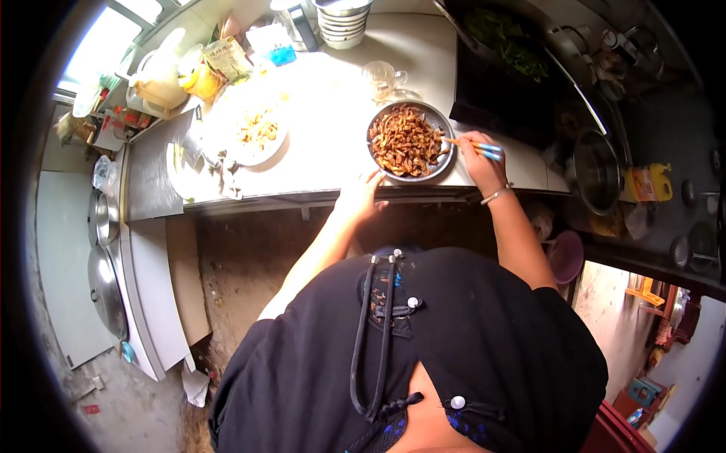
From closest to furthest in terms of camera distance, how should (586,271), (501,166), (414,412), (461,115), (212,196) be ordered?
(414,412) < (501,166) < (461,115) < (212,196) < (586,271)

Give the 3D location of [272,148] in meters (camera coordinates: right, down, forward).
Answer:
(-0.283, -0.224, 0.532)

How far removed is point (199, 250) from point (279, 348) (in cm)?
170.2

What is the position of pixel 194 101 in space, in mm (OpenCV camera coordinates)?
(-697, -496, 549)

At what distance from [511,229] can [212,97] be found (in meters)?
0.900

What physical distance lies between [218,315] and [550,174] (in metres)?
2.103

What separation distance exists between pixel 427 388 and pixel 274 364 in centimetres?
13.4

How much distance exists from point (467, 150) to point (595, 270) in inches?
78.34

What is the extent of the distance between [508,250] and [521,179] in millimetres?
311

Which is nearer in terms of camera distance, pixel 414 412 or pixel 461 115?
pixel 414 412

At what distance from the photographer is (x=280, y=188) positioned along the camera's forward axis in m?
0.554

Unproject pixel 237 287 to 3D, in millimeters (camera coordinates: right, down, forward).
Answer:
(-1010, 376, 1383)

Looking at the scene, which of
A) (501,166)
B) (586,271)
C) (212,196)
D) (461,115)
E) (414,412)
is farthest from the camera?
(586,271)

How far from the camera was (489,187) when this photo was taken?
353mm

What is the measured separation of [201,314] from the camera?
123.2 cm

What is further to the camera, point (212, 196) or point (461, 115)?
point (212, 196)

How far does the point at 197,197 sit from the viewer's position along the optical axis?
1.854 feet

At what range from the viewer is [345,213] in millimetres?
419

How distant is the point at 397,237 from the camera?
136.7 cm

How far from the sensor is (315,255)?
37.1 centimetres

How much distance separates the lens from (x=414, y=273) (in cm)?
26.8

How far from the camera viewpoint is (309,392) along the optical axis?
14.9 centimetres

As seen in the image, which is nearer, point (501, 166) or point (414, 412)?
point (414, 412)
